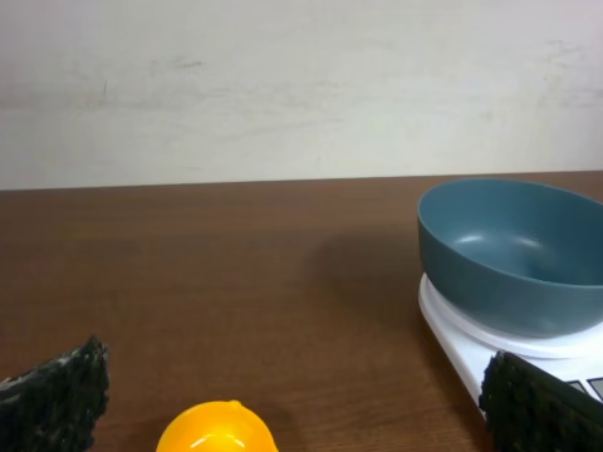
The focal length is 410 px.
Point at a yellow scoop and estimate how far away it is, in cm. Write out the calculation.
Pixel: (219, 427)
Edges: (168, 426), (265, 426)
Size in pixels = 265 - 168 = 97 px
Physical size: about 5.5 cm
Distance from the camera = focal length * physical size / size in pixels = 410 * 5.5 / 97 = 23.2 cm
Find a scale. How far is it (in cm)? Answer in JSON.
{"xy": [598, 358], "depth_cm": 30.0}
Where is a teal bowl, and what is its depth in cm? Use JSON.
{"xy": [540, 259], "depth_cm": 37.5}
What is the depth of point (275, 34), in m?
0.54
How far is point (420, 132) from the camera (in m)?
0.63
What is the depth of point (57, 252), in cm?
44.4
